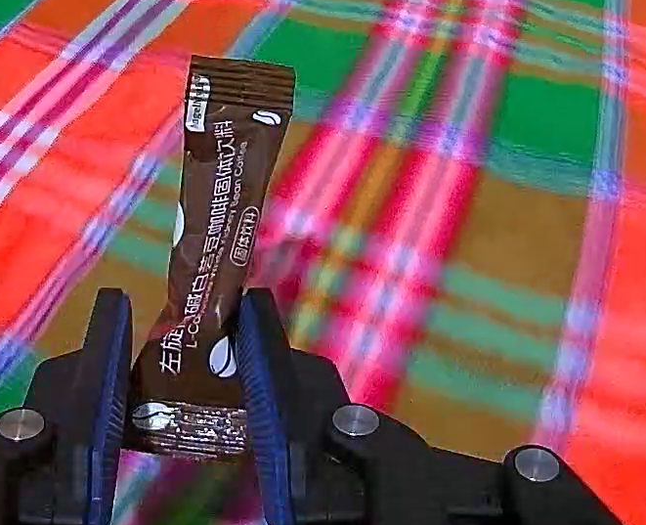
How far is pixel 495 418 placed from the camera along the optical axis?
0.525 ft

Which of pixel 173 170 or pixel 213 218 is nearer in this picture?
pixel 213 218

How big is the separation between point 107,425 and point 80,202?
0.14 meters

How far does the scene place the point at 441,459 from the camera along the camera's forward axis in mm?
83

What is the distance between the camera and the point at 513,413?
0.16m

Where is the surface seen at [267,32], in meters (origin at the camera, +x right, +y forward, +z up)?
(-0.022, 0.251, 0.100)

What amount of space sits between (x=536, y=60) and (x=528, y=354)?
0.13 meters

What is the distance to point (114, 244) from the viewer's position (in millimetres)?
194

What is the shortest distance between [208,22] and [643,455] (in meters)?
0.25

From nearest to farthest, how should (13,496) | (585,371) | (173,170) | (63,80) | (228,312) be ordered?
1. (13,496)
2. (228,312)
3. (585,371)
4. (173,170)
5. (63,80)

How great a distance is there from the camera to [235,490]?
5.99 inches

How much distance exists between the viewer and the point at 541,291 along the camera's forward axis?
0.18 metres

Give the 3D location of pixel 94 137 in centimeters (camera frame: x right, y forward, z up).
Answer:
(-8.9, 22.1, 4.9)

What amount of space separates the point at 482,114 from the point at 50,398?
0.19m

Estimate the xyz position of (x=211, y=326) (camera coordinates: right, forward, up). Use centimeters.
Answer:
(-2.1, 11.6, -1.3)

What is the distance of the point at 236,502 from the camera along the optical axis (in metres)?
0.15

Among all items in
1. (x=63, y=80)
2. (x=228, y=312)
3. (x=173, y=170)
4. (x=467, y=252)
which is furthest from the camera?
(x=63, y=80)

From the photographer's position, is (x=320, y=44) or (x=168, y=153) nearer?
(x=168, y=153)

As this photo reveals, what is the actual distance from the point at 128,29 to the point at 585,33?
217 millimetres

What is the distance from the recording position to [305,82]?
0.23 meters

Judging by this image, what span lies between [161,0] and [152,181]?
121 mm

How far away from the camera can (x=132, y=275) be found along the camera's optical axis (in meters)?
0.19

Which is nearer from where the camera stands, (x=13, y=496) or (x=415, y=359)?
(x=13, y=496)
